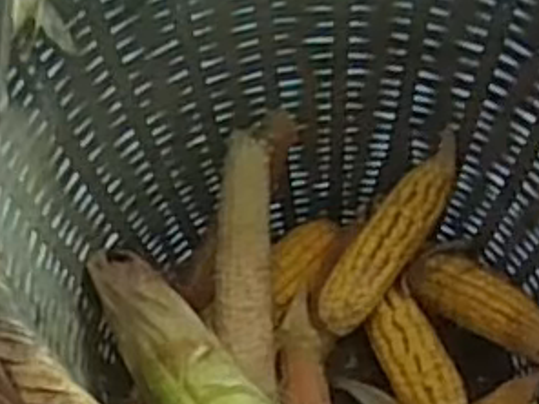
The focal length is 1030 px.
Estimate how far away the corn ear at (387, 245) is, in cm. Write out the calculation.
Edge pixels: (456, 136), (317, 319)
Physical span ≈ 15.9 cm
Span in pixels = √((456 - 317)² + (319 - 136)²) = 230 px
Depth = focal length × physical span / span in pixels = 1030 × 15.9 / 230 = 71.2 cm
